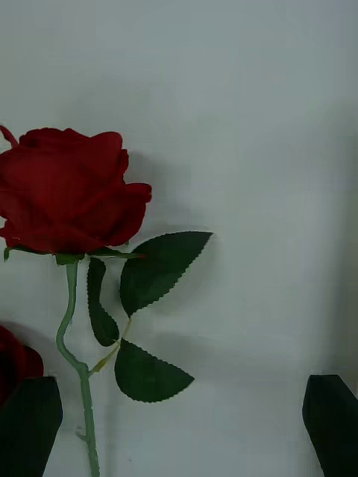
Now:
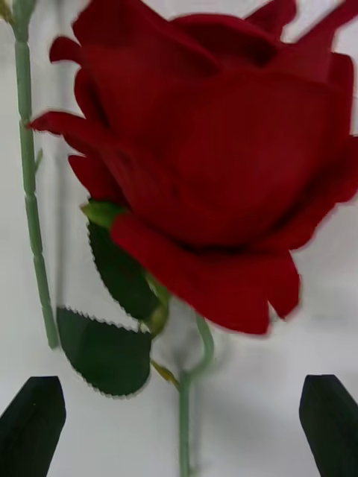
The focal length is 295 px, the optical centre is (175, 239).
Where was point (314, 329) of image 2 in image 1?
[63, 431]
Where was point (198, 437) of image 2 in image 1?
out of view
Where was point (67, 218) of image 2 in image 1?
out of view
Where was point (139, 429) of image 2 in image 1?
out of view
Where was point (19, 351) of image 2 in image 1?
out of view
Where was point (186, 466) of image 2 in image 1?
out of view
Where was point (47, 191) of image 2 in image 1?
out of view
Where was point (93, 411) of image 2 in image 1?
out of view
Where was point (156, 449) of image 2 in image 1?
out of view
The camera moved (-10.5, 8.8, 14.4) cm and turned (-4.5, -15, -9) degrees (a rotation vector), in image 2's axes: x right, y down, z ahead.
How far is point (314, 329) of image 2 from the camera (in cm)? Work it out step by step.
In image 1: (63, 431)
Lens distortion: small
Corrected for the turn = (63, 431) rotated by (4.5, 15, 9) degrees = (124, 376)
Disparity in x = 124 - 314 = -190 px
Pixels from centre = 124 - 175 = -51 px
Depth = (focal length * move right - pixels from centre * move ahead) / disparity = (295 * (-10.5) - (-51) * 14.4) / (-190) = (-3097.5 - (-734.4)) / (-190) = -2363.1 / (-190) = 12.4 cm
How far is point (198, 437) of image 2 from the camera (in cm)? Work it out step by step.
In image 1: out of view, so can't triangulate
Estimated depth ≈ 15.9 cm
